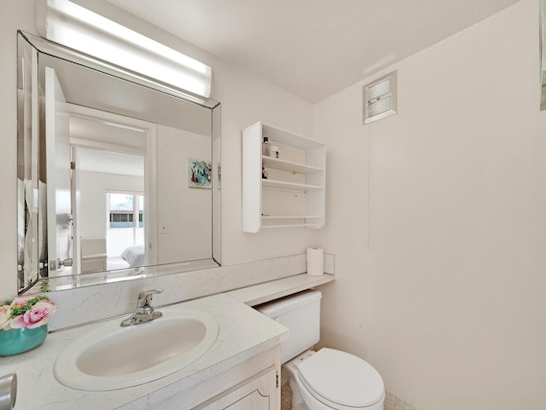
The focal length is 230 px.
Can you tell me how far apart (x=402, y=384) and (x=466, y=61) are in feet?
6.11

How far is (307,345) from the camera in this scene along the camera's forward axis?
1524mm

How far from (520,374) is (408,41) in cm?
174

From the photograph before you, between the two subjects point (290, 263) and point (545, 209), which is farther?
point (290, 263)

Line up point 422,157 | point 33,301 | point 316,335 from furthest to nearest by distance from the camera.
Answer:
1. point 316,335
2. point 422,157
3. point 33,301

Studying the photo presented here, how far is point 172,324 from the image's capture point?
105 centimetres

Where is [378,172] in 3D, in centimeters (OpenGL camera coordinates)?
(71, 22, -150)

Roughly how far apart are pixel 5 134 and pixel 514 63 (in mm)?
2160

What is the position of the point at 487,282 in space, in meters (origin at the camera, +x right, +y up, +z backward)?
(1.05, -0.38, -1.07)

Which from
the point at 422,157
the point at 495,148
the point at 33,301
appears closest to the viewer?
the point at 33,301

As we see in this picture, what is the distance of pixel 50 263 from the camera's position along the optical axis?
985mm

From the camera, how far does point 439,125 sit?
4.07ft

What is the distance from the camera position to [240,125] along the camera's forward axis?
1515mm

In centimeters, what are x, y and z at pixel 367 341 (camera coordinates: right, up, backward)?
(65, -93, -153)

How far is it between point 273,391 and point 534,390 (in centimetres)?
113

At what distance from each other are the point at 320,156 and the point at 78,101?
4.71ft

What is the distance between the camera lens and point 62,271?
101cm

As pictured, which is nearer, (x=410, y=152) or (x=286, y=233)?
(x=410, y=152)

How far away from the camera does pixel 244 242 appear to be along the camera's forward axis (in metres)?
1.53

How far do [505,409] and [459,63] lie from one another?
5.60 feet

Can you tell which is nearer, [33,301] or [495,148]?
[33,301]

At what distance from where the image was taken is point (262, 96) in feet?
5.34

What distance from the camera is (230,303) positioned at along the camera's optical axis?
119 cm
